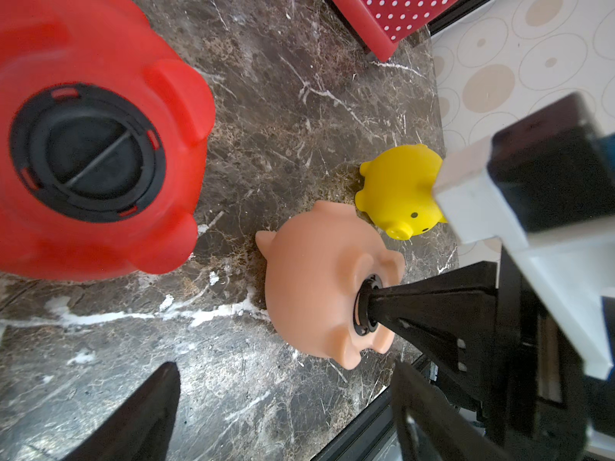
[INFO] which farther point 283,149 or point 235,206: point 283,149
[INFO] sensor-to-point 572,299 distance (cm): 10
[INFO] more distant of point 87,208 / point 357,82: point 357,82
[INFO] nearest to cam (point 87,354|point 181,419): point 87,354
